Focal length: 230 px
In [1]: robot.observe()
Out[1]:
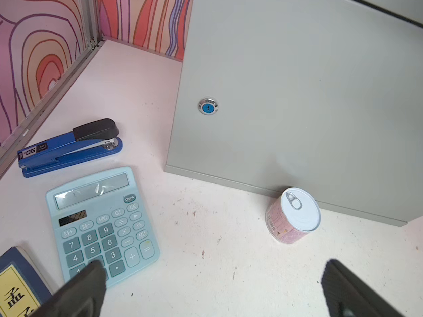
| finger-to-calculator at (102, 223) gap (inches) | 11 |
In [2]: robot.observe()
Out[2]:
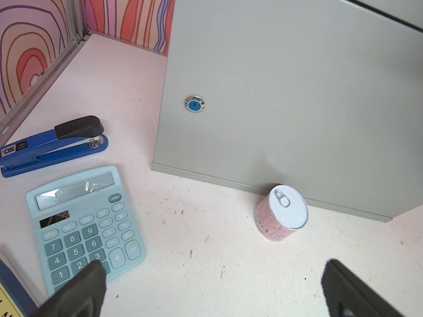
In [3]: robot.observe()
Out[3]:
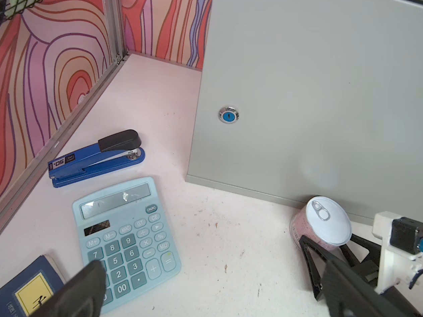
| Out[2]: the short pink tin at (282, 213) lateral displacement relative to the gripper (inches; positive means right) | 5 |
